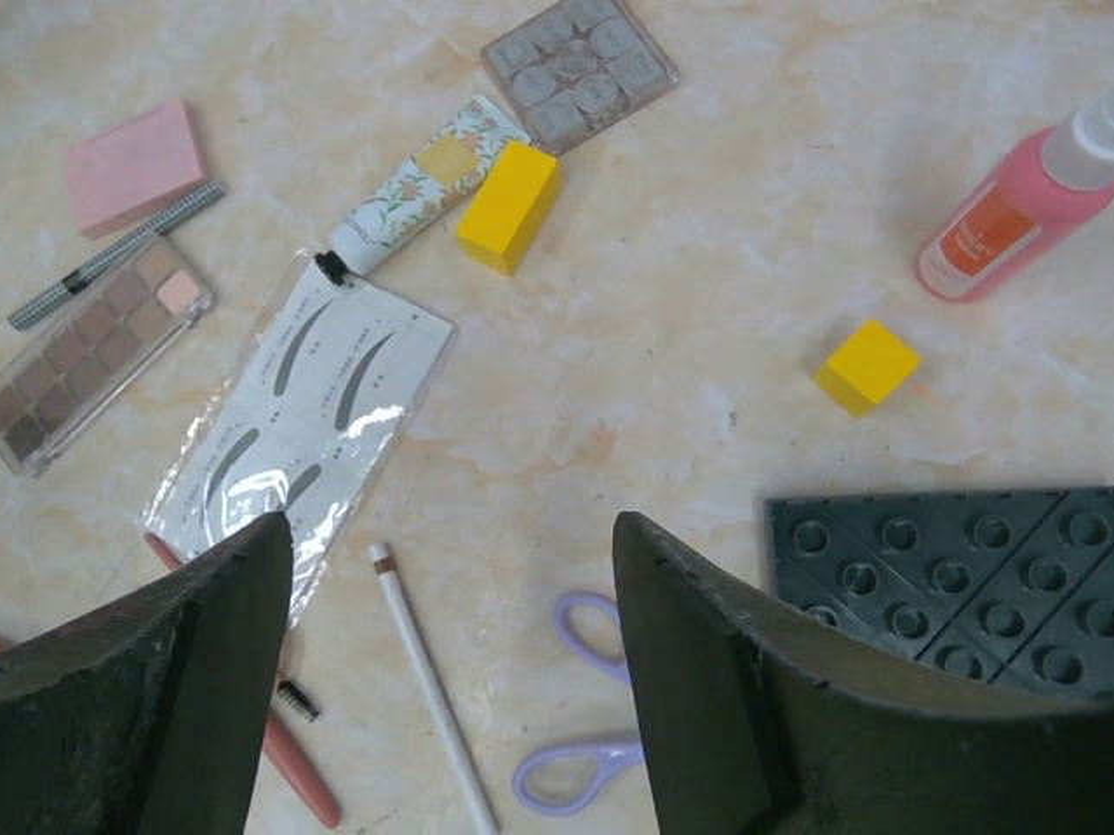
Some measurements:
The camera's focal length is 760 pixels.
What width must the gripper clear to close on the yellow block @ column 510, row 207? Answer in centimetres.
3.0 centimetres
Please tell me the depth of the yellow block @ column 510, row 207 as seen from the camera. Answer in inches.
12.8 inches
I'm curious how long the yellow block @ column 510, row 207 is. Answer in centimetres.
5.3 centimetres
